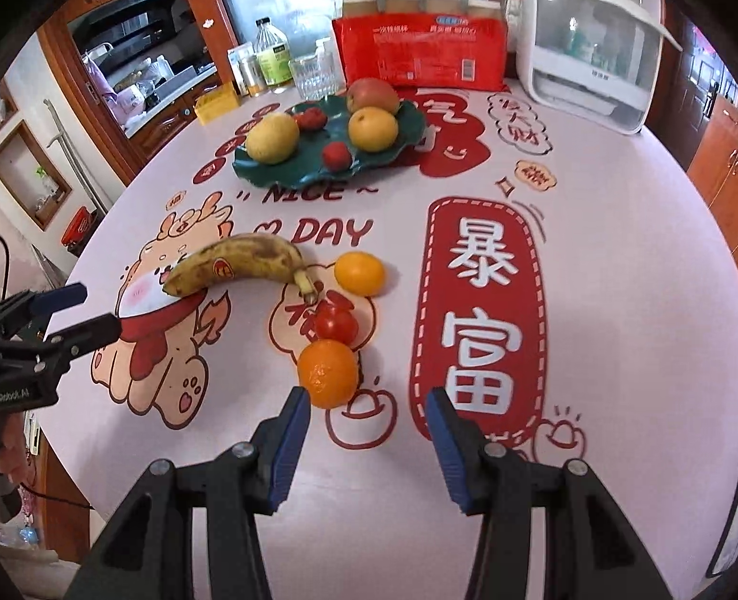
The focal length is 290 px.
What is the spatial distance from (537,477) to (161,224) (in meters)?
0.448

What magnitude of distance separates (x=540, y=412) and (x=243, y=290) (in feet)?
0.796

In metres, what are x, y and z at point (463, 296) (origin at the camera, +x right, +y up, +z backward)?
(0.067, 0.003, -0.200)

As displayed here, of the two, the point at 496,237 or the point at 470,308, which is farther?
the point at 496,237

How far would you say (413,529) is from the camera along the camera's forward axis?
5.08 inches

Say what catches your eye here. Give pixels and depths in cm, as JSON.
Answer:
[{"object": "cherry tomato", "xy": [335, 323], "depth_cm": 17.9}, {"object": "dark green plate", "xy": [290, 172], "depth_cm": 30.0}, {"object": "orange", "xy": [327, 373], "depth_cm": 15.1}, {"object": "yellow-orange citrus", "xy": [360, 273], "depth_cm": 19.1}, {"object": "spotted banana", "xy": [237, 268], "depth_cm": 21.7}]

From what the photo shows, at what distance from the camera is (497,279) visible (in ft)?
0.667

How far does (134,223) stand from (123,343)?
0.236 m

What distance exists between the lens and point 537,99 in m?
0.356

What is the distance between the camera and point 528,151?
0.935ft

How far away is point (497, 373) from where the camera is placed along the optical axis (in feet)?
0.555

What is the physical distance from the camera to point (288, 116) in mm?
286

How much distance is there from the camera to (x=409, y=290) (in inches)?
8.23

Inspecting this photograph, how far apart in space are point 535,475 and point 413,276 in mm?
165

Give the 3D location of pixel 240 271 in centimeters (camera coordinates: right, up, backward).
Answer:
(-10.4, 2.4, -21.9)

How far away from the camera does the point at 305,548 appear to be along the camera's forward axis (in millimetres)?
128

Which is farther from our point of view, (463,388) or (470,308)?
(470,308)

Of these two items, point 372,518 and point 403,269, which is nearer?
point 372,518
